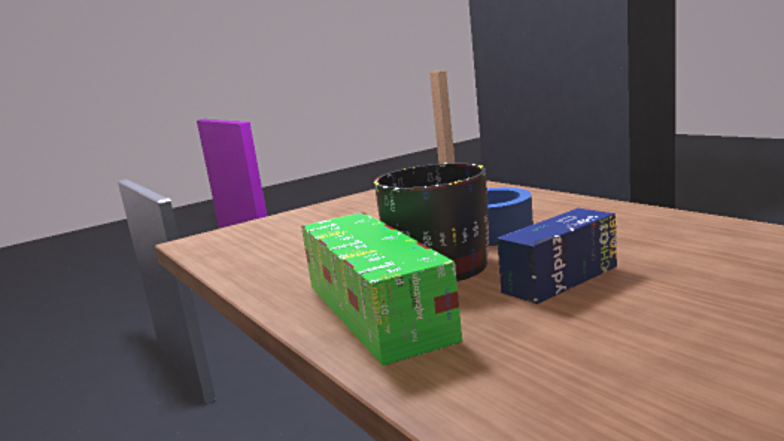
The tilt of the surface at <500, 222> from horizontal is 90 degrees.
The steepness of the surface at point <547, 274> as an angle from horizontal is 90 degrees.
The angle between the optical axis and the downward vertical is 75 degrees.
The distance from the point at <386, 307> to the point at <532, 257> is 6.2 inches.
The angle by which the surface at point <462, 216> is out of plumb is 2 degrees.
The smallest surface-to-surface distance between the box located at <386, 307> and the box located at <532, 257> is 3.2 inches.
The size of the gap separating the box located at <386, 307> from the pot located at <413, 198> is 0.3 inches.
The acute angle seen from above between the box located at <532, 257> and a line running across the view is 36 degrees.
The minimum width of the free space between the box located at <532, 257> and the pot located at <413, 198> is 2.0 inches.
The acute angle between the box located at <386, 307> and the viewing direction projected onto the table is 20 degrees.
